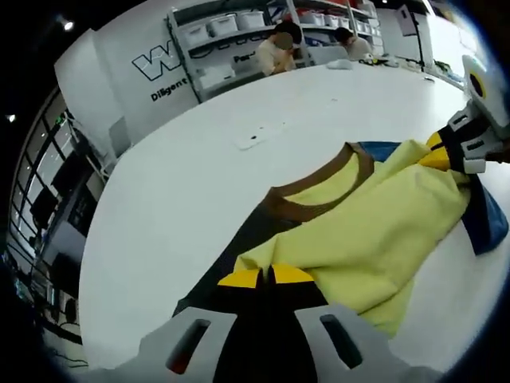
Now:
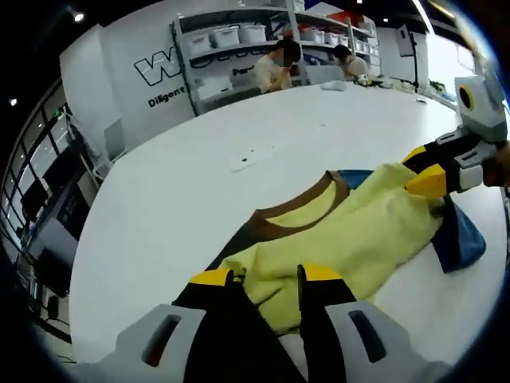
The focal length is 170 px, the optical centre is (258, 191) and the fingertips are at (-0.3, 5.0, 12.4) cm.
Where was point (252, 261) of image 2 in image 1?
[269, 257]
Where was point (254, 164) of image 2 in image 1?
[264, 141]
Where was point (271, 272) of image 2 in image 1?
[295, 262]
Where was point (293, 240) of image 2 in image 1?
[318, 224]
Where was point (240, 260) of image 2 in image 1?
[254, 258]
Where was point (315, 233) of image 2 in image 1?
[342, 214]
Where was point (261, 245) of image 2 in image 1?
[281, 236]
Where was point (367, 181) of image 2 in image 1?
[394, 156]
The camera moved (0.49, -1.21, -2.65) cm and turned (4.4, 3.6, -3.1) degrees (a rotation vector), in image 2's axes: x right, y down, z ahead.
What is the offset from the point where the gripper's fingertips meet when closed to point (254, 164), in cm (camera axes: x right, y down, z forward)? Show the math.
Match in image 1: (264, 141)
Lens distortion: small
Corrected for the turn = (264, 141) rotated by (-4.4, -3.6, 3.1) degrees = (256, 155)
Disparity in y = 155 - 164 = -9 px, too small to triangulate
Estimated depth ≈ 30.2 cm
Right of the camera = (x - centre x) × depth / focal length = (254 - 258) × 30.2 / 170 = -0.7 cm
Down from the camera = (y - centre y) × depth / focal length = (164 - 191) × 30.2 / 170 = -4.8 cm
Offset = (right, down, depth) - fingertips = (-0.7, -4.8, 30.2) - (-0.3, 5.0, 12.4) = (-0.4, -9.8, 17.8) cm
Between the fingers? no
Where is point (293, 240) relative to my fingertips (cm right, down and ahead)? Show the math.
Match in image 1: (318, 224)
Lens distortion: too large to triangulate
Estimated depth ≈ 14.4 cm
Right of the camera ≈ 3.1 cm
Down from the camera ≈ 4.4 cm
Offset = (right, down, depth) - fingertips = (3.1, 4.4, 14.4) - (-0.3, 5.0, 12.4) = (3.4, -0.6, 2.0) cm
Between the fingers? no
